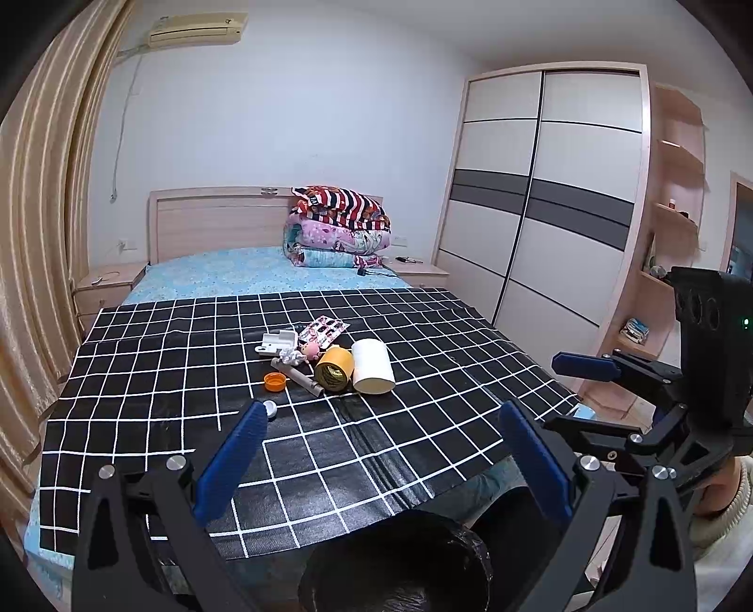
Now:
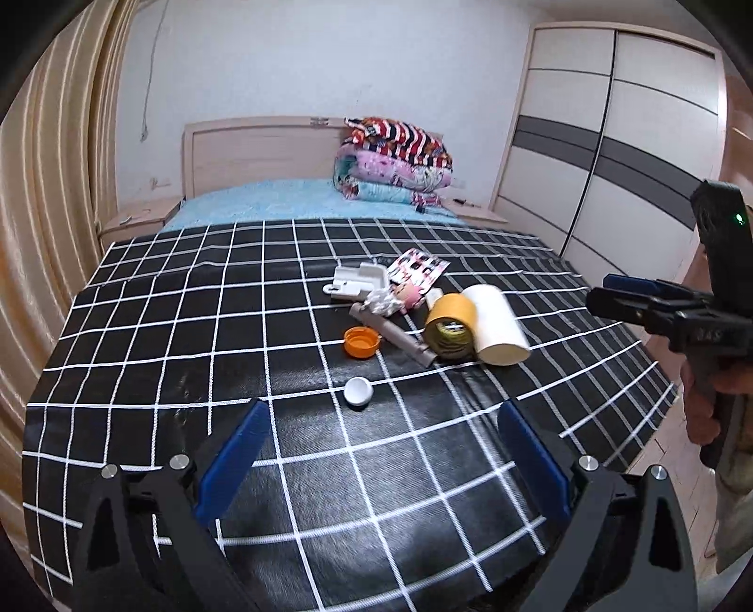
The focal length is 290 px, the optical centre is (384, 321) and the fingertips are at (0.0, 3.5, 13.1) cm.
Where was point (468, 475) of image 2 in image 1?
[337, 460]
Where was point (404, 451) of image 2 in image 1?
[296, 444]
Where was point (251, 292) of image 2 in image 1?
[207, 352]
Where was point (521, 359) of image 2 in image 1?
[389, 389]
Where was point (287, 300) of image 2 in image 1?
[231, 357]
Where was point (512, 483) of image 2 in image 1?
[370, 466]
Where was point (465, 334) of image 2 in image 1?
[340, 373]
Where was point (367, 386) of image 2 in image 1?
[274, 407]
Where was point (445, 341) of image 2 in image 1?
[329, 379]
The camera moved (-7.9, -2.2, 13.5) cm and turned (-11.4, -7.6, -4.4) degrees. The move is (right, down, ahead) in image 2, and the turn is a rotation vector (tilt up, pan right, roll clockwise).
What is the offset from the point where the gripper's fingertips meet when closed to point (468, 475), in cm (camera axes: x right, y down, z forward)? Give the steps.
In image 1: (337, 460)
Lens distortion: too large to triangulate
Estimated depth ≈ 17.7 cm
Right of the camera ≈ 5.9 cm
Down from the camera ≈ 10.8 cm
Offset = (right, down, depth) − fingertips = (5.9, 10.8, 17.7) − (0.0, 3.5, 13.1) = (5.9, 7.3, 4.6) cm
Between the fingers? no
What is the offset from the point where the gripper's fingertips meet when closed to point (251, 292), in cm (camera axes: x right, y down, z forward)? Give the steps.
In image 1: (207, 352)
Lens distortion: too large to triangulate
Estimated depth ≈ 28.8 cm
Right of the camera ≈ -14.3 cm
Down from the camera ≈ -3.1 cm
Offset = (right, down, depth) − fingertips = (-14.3, -3.1, 28.8) − (0.0, 3.5, 13.1) = (-14.3, -6.6, 15.7) cm
Between the fingers? no
